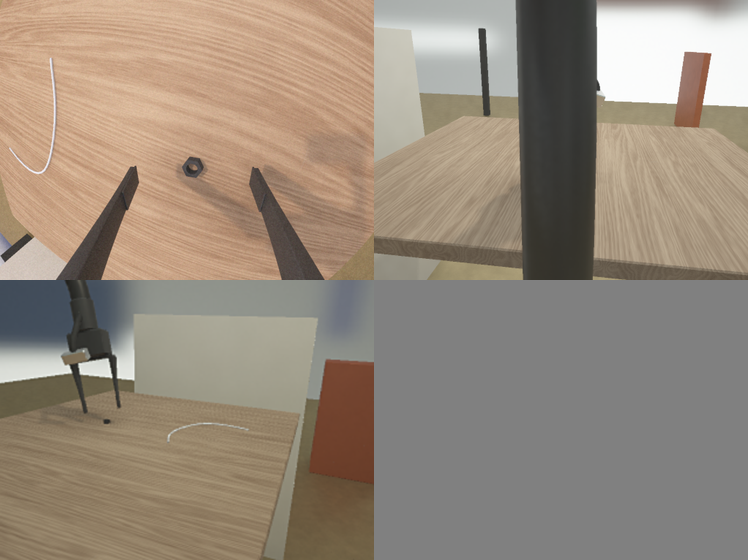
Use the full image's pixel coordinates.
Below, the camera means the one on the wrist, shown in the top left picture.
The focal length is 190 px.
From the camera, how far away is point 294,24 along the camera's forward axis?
11.9 cm

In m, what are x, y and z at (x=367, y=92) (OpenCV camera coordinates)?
(0.159, -0.042, 0.115)

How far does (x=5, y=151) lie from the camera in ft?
0.91

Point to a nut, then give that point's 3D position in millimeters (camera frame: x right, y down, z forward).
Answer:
(191, 171), at (4, 29, 174)

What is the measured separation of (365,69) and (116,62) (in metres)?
0.23

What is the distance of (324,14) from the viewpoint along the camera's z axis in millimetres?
107

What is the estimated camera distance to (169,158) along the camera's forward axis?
0.18m

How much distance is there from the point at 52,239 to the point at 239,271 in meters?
0.39

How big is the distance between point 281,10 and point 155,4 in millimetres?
106

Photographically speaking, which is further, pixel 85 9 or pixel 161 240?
pixel 161 240

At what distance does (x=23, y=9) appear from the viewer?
0.17m

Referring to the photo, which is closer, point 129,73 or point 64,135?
point 129,73

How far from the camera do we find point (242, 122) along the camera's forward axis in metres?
0.15

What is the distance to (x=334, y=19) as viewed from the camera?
0.11 meters

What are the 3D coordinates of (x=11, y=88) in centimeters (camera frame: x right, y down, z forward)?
(-29.3, -8.5, 22.2)

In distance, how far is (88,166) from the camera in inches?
8.34

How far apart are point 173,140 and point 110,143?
0.07 m

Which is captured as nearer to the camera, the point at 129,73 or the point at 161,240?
the point at 129,73
